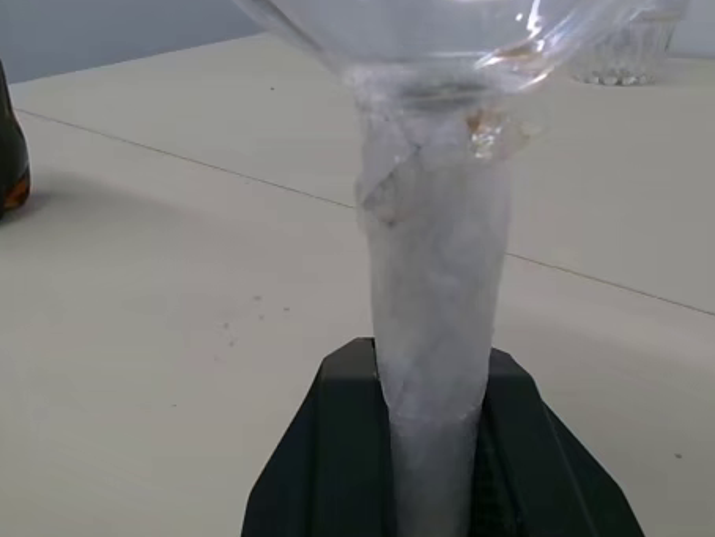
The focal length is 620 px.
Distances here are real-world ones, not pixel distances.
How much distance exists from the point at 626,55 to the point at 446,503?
1.537ft

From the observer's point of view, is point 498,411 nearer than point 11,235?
Yes

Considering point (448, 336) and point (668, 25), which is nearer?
point (448, 336)

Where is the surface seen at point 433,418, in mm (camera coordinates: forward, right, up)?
(68, 8, -16)

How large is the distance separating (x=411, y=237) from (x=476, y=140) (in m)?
0.01

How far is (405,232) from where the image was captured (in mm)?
63

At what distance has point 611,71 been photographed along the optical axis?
1.568 feet

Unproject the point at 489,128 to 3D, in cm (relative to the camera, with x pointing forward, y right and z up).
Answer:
(6.2, 1.3, 1.4)

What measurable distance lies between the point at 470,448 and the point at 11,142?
0.33 m

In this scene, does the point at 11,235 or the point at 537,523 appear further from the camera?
the point at 11,235

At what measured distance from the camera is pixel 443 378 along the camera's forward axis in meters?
0.07

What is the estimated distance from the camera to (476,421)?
71 millimetres

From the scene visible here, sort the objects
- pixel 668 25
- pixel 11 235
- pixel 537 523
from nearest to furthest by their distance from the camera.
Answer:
1. pixel 537 523
2. pixel 11 235
3. pixel 668 25

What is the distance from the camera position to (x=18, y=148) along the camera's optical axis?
0.33 metres

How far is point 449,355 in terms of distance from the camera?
0.218 feet

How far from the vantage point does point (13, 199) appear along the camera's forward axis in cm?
32.3

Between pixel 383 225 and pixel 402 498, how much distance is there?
32mm

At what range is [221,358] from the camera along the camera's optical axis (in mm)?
211

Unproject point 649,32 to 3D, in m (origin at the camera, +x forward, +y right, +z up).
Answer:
(0.448, 0.204, 0.165)

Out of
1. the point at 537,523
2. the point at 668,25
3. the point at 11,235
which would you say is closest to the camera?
the point at 537,523

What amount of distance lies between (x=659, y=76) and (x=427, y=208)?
19.70 inches

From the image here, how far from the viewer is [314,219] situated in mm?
305
